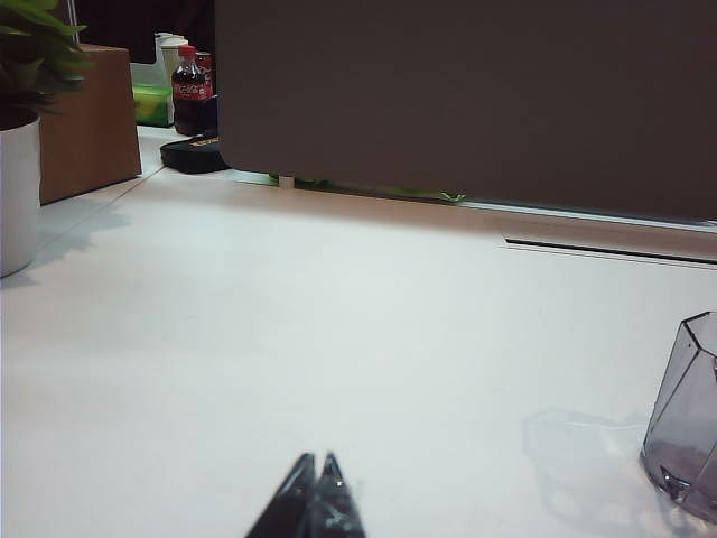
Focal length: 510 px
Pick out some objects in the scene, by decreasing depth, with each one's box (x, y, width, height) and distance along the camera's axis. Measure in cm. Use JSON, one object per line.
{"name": "green package", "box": [132, 84, 42, 43], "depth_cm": 107.7}
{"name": "cola bottle", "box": [171, 45, 41, 91], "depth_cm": 99.1}
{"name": "black pouch", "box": [160, 136, 70, 38], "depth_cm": 82.6}
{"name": "dark gray panel", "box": [217, 0, 500, 219], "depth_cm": 72.6}
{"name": "brown cardboard box", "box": [40, 45, 101, 159], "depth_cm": 68.3}
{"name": "potted green plant", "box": [0, 0, 89, 276], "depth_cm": 46.3}
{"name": "clear glass cup", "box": [641, 313, 76, 210], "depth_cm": 30.4}

